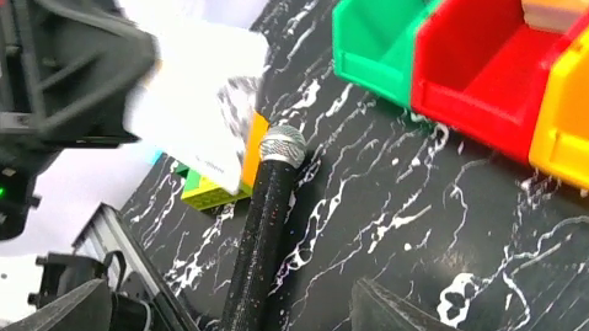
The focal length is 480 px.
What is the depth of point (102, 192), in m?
0.83
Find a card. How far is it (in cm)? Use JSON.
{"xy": [193, 107], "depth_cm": 18.5}
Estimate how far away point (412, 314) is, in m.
0.11
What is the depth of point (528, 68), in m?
0.39
